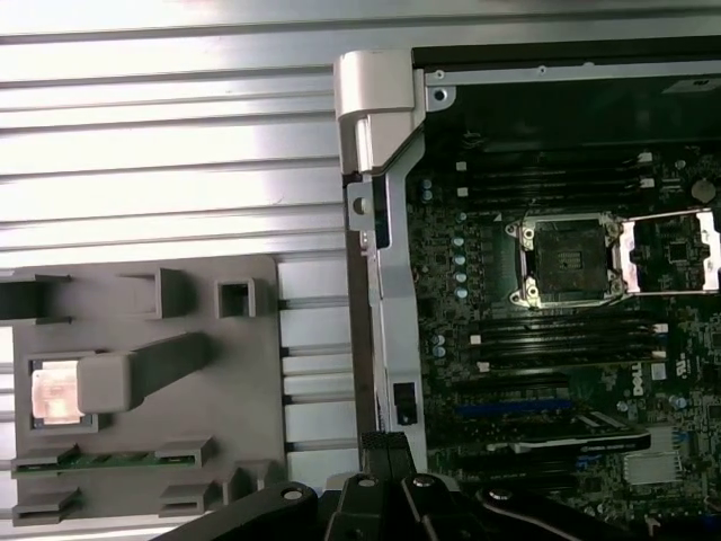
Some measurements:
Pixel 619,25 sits 393 mm from the camera.
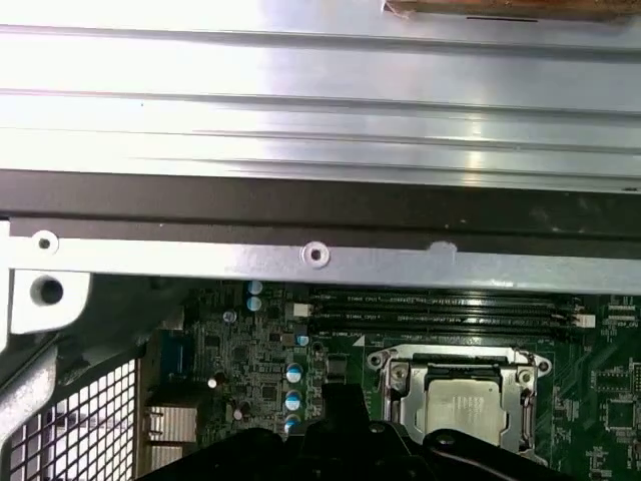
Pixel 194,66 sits 244 mm from the camera.
